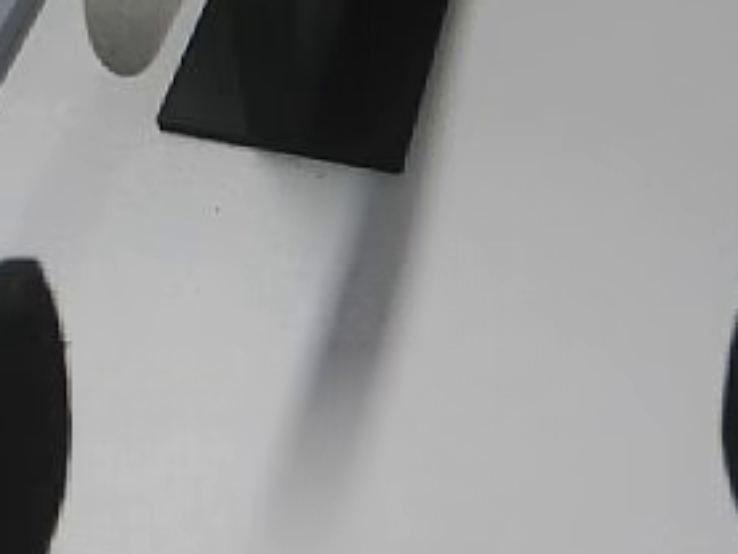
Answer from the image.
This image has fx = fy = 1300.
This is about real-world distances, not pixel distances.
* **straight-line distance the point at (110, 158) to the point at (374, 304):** 0.09m
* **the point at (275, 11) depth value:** 0.34m
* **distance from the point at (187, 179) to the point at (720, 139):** 0.16m
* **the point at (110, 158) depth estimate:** 0.40m
